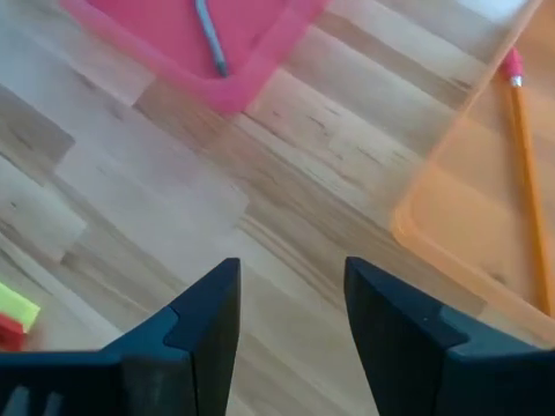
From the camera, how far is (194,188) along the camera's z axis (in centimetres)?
26.6

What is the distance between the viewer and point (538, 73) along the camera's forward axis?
282 mm

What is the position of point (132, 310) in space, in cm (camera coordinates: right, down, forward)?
(-9.9, 7.0, 25.2)

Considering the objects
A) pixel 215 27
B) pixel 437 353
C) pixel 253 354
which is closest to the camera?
pixel 437 353

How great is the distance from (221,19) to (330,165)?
0.144 m

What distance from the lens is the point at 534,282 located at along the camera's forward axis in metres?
0.257

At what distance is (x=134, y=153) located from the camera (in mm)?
271

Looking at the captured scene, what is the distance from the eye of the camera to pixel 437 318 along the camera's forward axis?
0.071 m

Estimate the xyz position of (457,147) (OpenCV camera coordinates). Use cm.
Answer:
(12.8, -4.4, 27.3)

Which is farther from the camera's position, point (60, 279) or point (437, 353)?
point (60, 279)

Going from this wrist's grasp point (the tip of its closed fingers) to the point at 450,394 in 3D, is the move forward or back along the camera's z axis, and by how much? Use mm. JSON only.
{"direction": "back", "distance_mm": 51}

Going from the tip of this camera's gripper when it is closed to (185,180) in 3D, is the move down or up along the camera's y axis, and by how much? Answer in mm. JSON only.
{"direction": "up", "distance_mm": 39}

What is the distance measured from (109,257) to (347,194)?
6.82 inches

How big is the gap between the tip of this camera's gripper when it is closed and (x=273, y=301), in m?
0.151

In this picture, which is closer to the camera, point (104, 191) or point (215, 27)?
point (104, 191)

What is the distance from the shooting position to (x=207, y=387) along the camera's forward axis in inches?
2.61

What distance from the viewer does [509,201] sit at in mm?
266

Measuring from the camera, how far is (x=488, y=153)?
0.893ft

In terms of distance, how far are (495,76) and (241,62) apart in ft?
0.620

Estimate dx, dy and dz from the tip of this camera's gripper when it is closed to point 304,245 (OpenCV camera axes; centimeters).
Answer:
(1.2, 0.7, 15.1)

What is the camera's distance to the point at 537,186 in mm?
265

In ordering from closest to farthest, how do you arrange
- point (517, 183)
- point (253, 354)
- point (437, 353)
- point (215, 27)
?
point (437, 353) → point (253, 354) → point (517, 183) → point (215, 27)

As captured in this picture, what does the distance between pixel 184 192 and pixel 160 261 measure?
0.052 metres

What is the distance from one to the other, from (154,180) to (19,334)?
0.139 metres

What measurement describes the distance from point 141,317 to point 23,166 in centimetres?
14.7

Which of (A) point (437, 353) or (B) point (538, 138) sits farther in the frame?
(B) point (538, 138)

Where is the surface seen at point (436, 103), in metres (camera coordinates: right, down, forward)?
(0.116, -0.077, 0.279)
